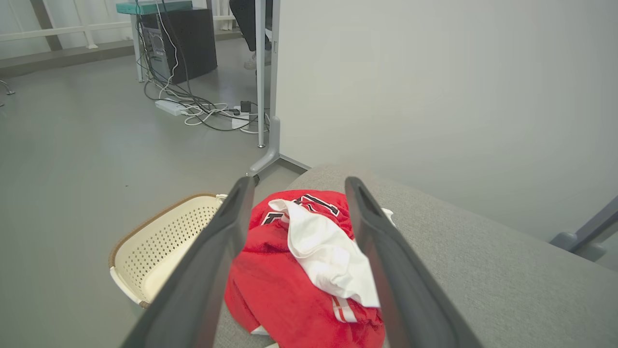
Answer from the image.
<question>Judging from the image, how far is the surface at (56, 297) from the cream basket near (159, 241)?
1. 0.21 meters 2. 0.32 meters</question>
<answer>2. 0.32 meters</answer>
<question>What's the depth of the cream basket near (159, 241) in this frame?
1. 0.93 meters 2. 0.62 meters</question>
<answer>2. 0.62 meters</answer>
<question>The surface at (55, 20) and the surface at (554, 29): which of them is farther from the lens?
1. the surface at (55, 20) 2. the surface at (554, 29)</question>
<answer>1. the surface at (55, 20)</answer>
